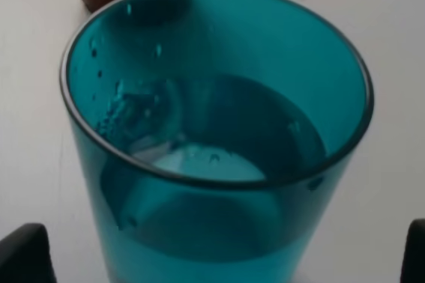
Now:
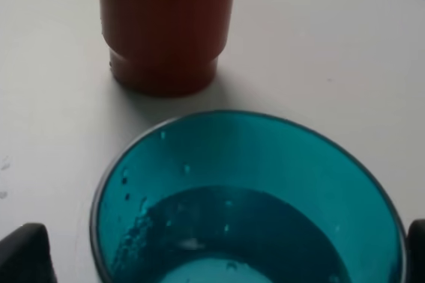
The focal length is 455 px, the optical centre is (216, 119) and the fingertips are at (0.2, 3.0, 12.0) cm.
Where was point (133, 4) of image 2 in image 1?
out of view
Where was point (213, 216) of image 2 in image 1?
[192, 107]
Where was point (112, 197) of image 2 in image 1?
[82, 67]
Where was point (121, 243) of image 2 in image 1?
[99, 122]
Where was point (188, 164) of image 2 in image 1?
[159, 44]
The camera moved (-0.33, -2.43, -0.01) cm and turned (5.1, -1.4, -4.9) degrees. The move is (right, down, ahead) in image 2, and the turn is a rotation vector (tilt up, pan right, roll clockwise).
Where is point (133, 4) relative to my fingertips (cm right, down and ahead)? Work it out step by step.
Same point in image 1: out of view, so can't triangulate
Estimated depth ≈ 23.9 cm
Right of the camera = (x − centre x) × depth / focal length = (133 − 216) × 23.9 / 455 = -4.4 cm
Down from the camera = (y − centre y) × depth / focal length = (4 − 119) × 23.9 / 455 = -6.0 cm
From the fingertips = (right, down, depth) − fingertips = (-4.4, -6.0, 23.9) − (0.2, 3.0, 12.0) = (-4.6, -9.0, 11.9) cm
Between the fingers? no
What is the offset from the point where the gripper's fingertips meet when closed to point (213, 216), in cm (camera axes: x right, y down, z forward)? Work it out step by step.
Same point in image 1: (192, 107)
Lens distortion: small
Without the rotation = (192, 107) rotated by (-5.1, 1.4, 4.9) degrees = (202, 146)
Shift in y = 146 − 216 = -70 px
Pixels from centre = 146 − 119 = 27 px
Depth = (focal length × move down − pixels from centre × move ahead) / shift = (455 × (-2.43) − 27 × (-0.01)) / (-70) = (-1105.65 − (-0.27)) / (-70) = -1105.38 / (-70) = 15.8 cm
Right of the camera = (x − centre x) × depth / focal length = (213 − 216) × 15.8 / 455 = -0.1 cm
Down from the camera = (y − centre y) × depth / focal length = (216 − 119) × 15.8 / 455 = 3.4 cm
From the fingertips = (right, down, depth) − fingertips = (-0.1, 3.4, 15.8) − (0.2, 3.0, 12.0) = (-0.3, 0.4, 3.8) cm
Between the fingers? no
